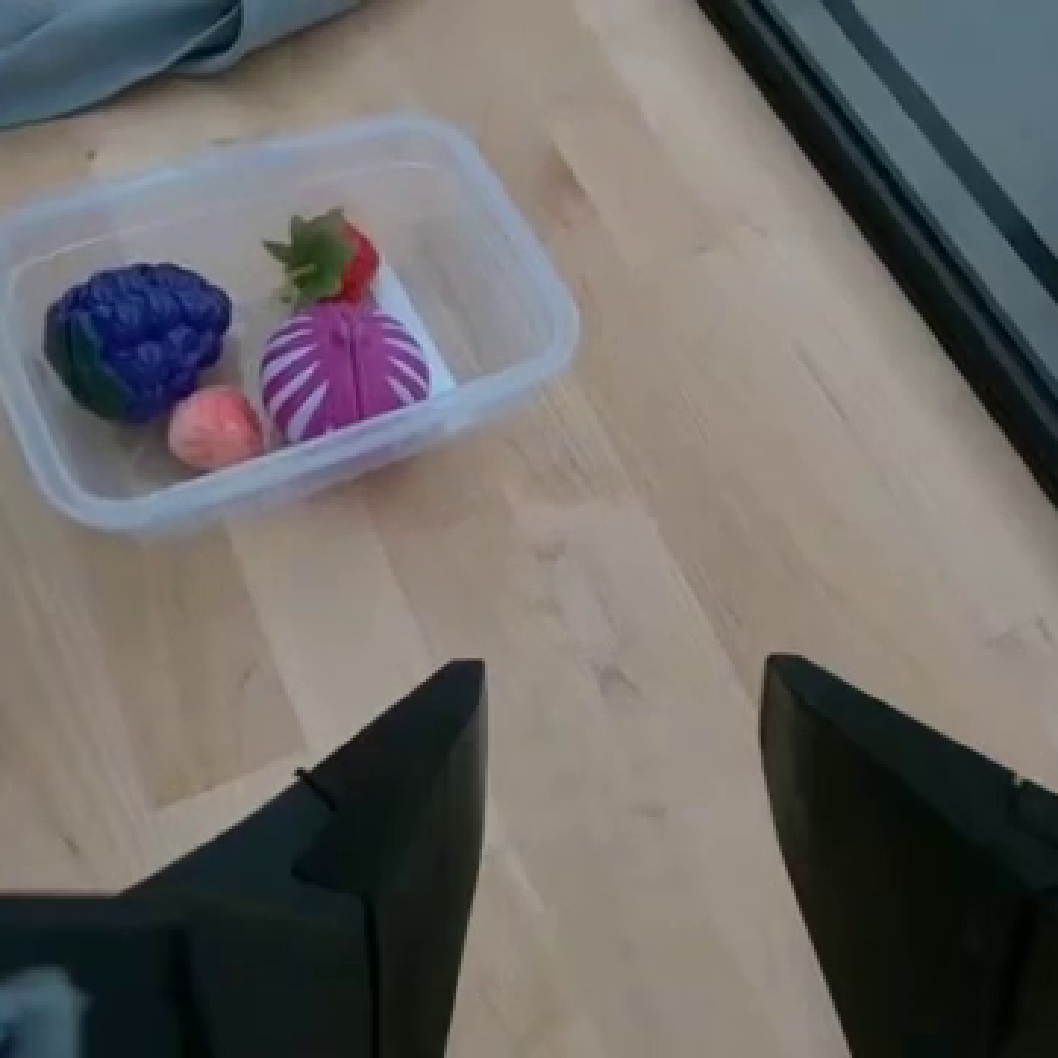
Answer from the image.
When passing the dark blue fruit at (136, 330) over to the strawberry at (327, 260), does the object travel leftward in the photo?
Answer: no
Which side of the frame, right or left, would you cut away to lose the strawberry at (327, 260) while keeping the dark blue fruit at (136, 330)?
Answer: right
